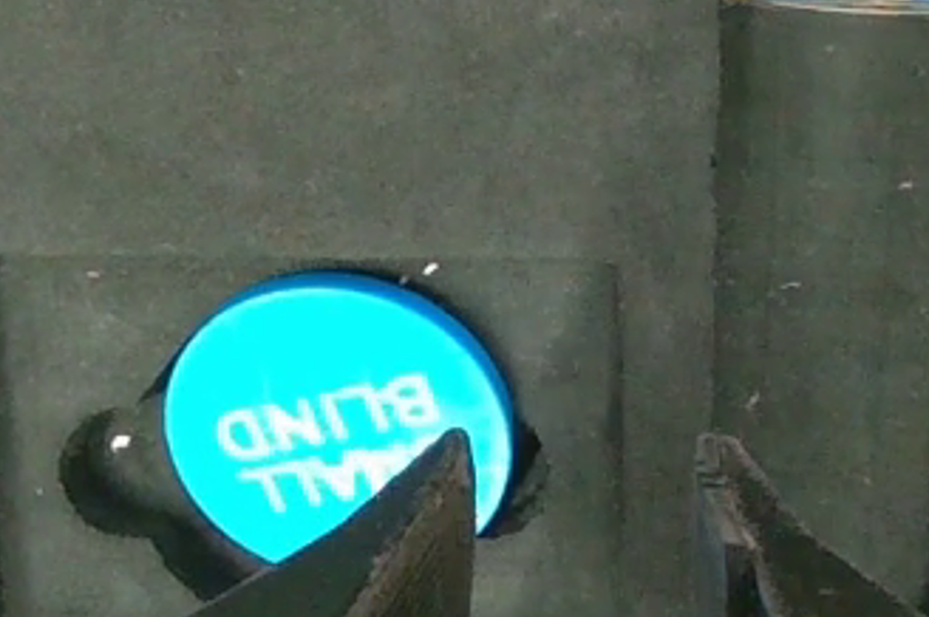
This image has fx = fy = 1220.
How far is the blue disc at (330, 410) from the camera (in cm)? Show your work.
Real size ≈ 5.0 cm
Edges: (168, 439), (502, 380)
Size in the image = sqrt((502 - 168)^2 + (439 - 380)^2) = 339 px
Depth = focal length * real size / size in the image = 1220 * 5.0 / 339 = 18.0 cm
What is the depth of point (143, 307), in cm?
17.2
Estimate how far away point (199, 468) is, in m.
0.177
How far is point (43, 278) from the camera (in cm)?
17.0
